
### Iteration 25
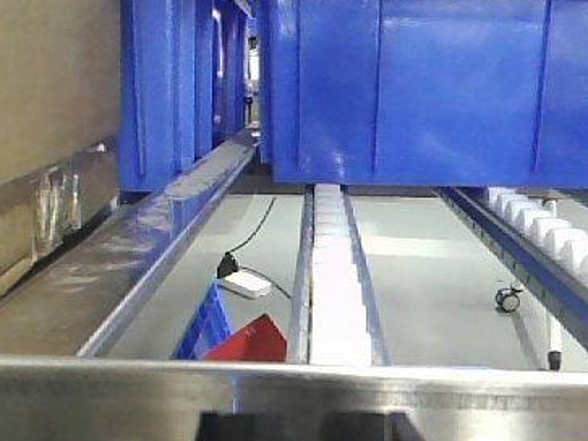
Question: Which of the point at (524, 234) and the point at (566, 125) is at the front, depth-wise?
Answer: When the point at (524, 234) and the point at (566, 125) are compared by distance to the camera, the closer is the point at (524, 234).

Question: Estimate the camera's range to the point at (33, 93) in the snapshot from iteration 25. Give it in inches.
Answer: The distance between the lens and the point at (33, 93) in the snapshot from iteration 25 is 14.7 in.


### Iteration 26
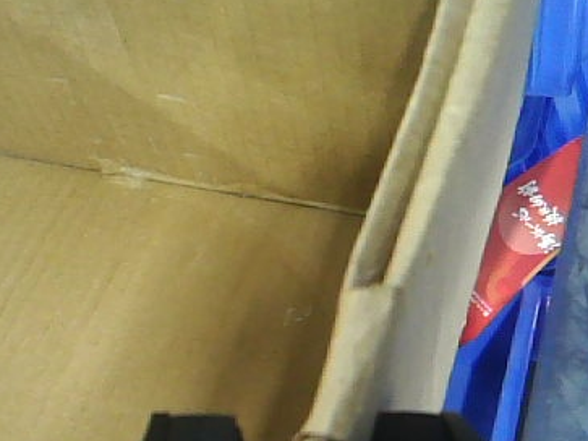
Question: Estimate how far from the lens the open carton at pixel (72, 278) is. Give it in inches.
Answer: From the viewpoint of this photo, the open carton at pixel (72, 278) is 14.0 in away.

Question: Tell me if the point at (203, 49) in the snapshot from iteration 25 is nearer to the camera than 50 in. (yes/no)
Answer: Yes


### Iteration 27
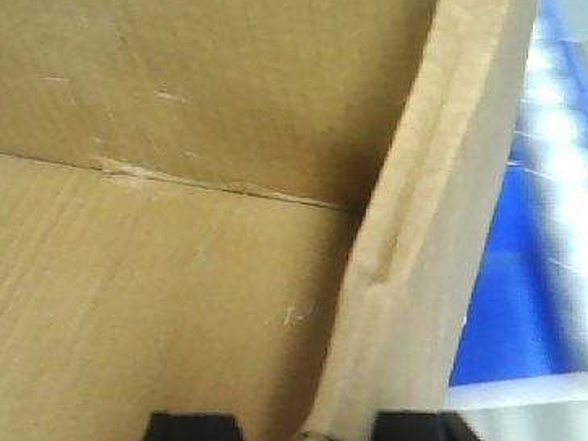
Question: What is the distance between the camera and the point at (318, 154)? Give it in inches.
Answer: The point at (318, 154) lies at roughly 12.7 in from the camera.

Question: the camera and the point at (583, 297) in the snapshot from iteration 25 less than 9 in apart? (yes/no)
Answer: No


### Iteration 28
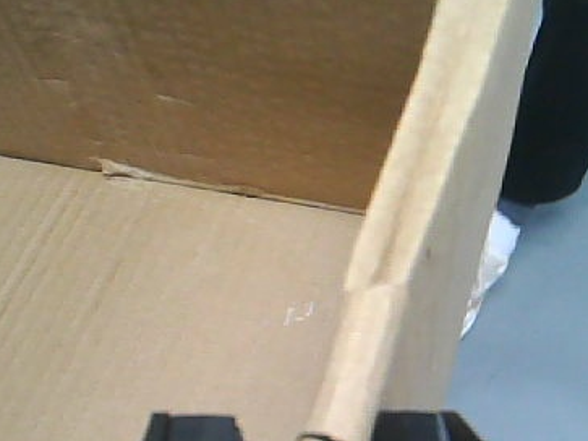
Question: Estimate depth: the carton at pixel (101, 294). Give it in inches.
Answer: Looking through the camera, the carton at pixel (101, 294) is about 13.6 in away.


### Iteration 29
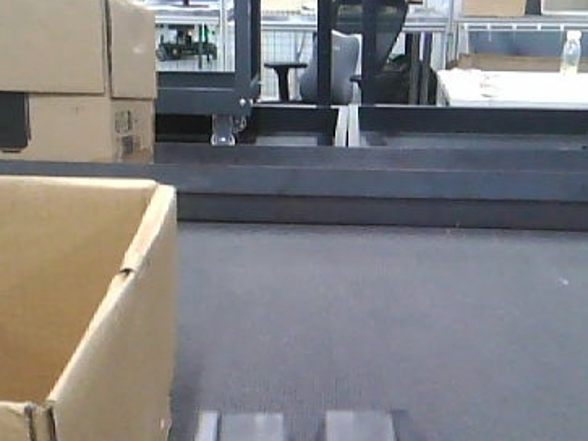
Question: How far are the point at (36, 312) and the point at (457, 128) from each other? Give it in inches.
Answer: The point at (457, 128) lies at a distance from the point at (36, 312) of about 55.8 in.

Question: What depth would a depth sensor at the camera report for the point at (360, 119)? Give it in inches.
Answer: The distance between the lens and the point at (360, 119) is 71.9 in.

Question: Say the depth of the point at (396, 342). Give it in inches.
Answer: In this image, the depth of the point at (396, 342) is roughly 29.4 in.

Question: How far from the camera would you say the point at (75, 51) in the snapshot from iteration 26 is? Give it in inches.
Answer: The point at (75, 51) in the snapshot from iteration 26 has a depth from the camera of 12.9 in.

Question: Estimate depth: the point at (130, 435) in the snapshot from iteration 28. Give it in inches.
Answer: The estimated depth of the point at (130, 435) in the snapshot from iteration 28 from the camera is 12.1 in.

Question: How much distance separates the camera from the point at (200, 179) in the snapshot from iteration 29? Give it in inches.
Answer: The point at (200, 179) in the snapshot from iteration 29 is at a depth of 41.1 in.

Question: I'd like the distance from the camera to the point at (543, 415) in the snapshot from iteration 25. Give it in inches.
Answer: The depth of the point at (543, 415) in the snapshot from iteration 25 is 8.6 in.

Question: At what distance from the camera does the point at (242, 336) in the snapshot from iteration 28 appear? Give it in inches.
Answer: In camera coordinates, the point at (242, 336) in the snapshot from iteration 28 has a depth of 13.0 in.

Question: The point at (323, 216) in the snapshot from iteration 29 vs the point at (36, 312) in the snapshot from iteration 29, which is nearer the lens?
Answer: Of the two, the point at (323, 216) in the snapshot from iteration 29 and the point at (36, 312) in the snapshot from iteration 29, the one nearest the camera is the point at (36, 312) in the snapshot from iteration 29.

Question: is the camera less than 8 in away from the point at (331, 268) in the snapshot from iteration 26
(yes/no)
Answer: No

